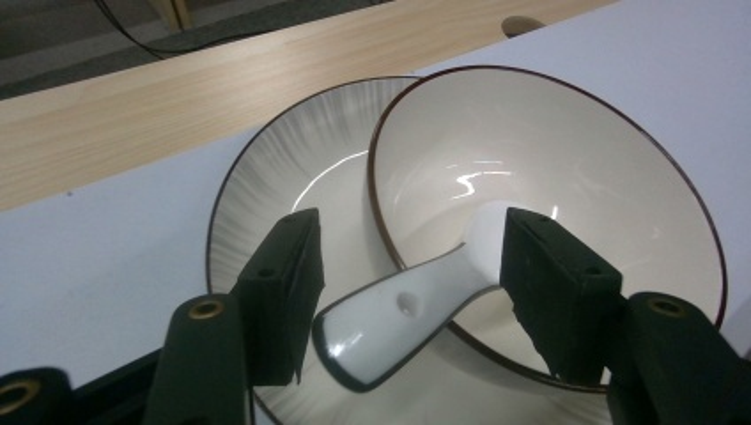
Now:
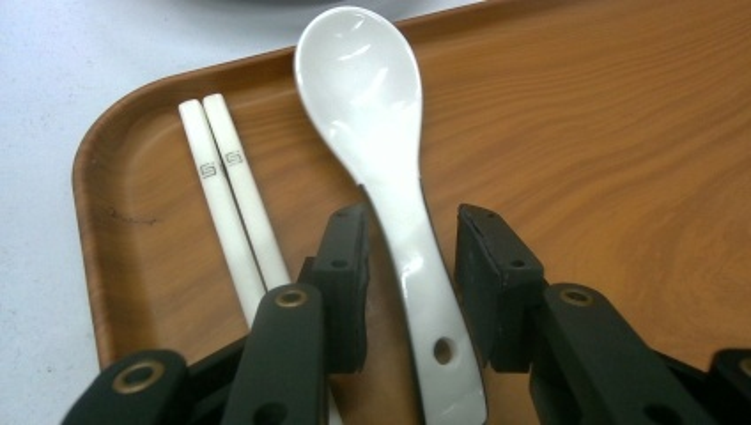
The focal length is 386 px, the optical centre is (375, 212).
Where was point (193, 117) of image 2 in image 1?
out of view
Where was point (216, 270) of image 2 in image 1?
out of view
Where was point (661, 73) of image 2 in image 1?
out of view
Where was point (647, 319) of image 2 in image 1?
out of view
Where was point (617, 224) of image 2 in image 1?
out of view
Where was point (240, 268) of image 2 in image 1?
out of view
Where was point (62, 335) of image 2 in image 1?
out of view
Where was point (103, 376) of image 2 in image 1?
on the gripper
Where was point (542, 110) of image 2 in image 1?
out of view
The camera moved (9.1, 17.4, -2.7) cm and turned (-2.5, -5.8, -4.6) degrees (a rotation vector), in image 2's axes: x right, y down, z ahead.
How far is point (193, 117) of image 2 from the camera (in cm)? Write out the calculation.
Match in image 1: out of view, so can't triangulate
Estimated depth ≈ 12.8 cm
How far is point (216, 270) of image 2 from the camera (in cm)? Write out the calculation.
Match in image 1: out of view, so can't triangulate
Estimated depth ≈ 10.8 cm
